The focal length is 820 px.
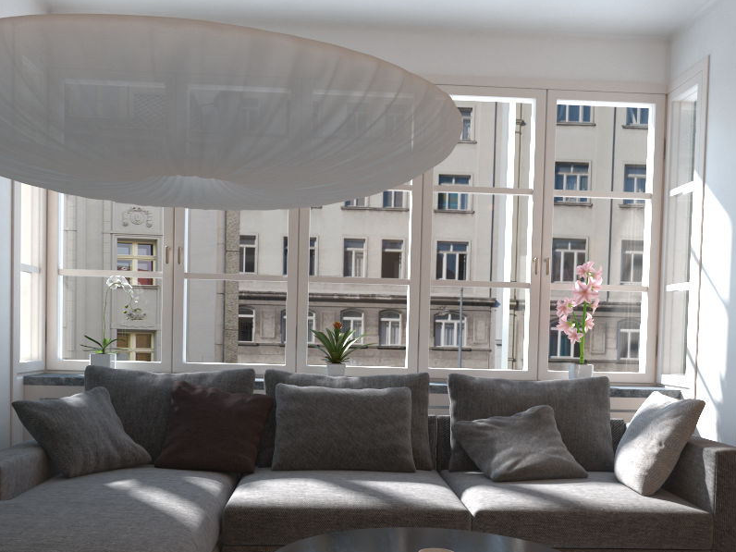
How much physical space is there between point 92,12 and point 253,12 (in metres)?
0.88

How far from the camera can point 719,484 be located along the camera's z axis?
313cm

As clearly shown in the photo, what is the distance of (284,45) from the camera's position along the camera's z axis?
163 centimetres

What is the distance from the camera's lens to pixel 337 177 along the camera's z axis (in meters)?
2.11

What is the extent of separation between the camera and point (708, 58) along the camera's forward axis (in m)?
4.31

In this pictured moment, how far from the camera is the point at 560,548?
309 cm

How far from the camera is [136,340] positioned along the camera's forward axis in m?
60.5

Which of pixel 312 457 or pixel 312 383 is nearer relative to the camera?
pixel 312 457

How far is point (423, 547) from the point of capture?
7.30 feet

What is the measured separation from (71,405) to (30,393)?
2.48ft

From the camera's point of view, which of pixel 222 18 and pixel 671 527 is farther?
pixel 222 18

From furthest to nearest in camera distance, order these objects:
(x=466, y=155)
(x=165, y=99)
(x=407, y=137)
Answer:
1. (x=466, y=155)
2. (x=407, y=137)
3. (x=165, y=99)

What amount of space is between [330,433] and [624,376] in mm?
1915

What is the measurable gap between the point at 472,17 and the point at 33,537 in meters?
3.47

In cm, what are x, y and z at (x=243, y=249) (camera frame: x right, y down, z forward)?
(-924, -194, 6140)

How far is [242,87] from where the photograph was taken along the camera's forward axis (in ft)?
5.43

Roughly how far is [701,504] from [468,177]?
56.0m

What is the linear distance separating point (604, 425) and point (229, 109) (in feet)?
9.47

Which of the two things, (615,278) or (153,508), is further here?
(615,278)

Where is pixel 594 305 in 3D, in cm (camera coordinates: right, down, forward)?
(124, 16, 447)

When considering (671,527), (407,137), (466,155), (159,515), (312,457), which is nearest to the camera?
(407,137)

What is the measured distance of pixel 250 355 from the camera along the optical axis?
198 feet

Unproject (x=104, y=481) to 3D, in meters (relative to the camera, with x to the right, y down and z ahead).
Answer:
(-1.08, 0.83, 3.26)
